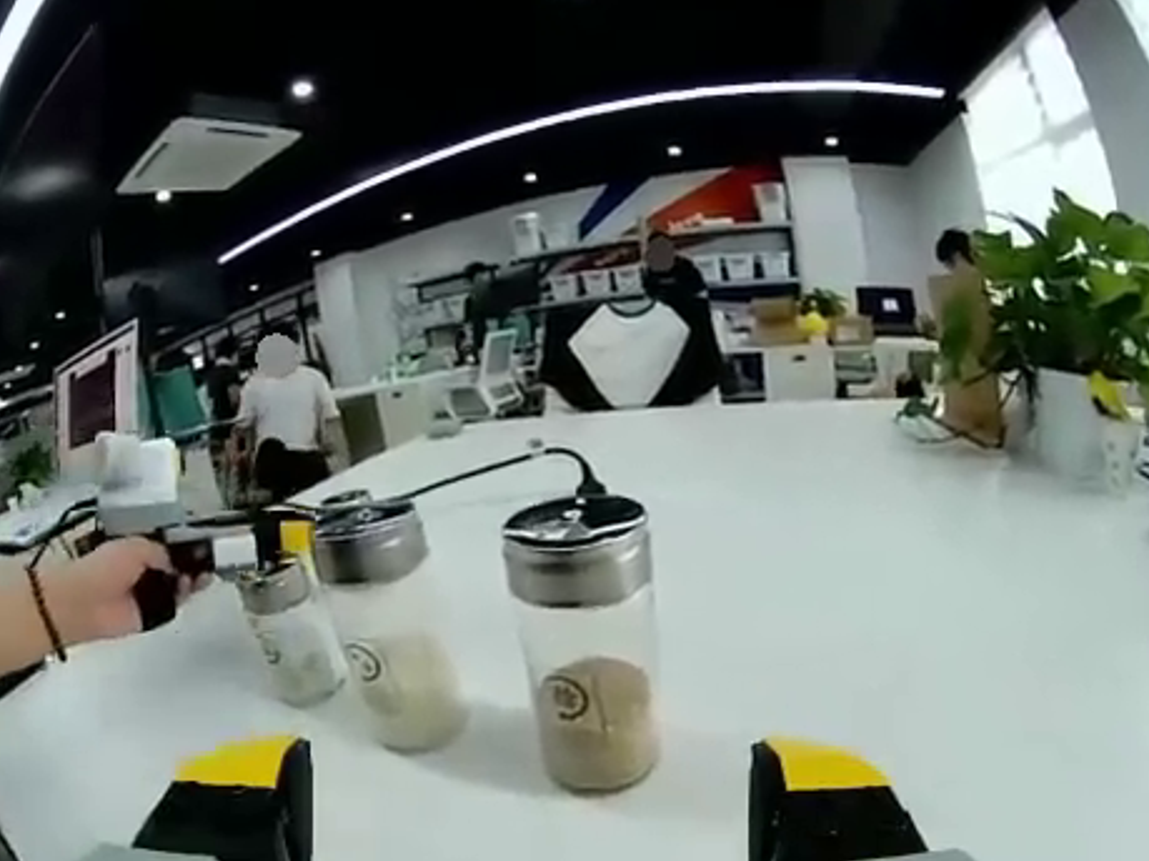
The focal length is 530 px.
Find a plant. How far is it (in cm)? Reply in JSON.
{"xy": [827, 304], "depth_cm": 248.1}
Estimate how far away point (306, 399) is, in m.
2.442
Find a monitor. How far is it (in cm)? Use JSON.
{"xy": [98, 379], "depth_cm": 64.5}
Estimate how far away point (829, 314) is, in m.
2.463
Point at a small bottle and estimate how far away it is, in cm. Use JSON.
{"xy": [577, 554], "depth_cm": 16.9}
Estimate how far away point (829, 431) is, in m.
0.714
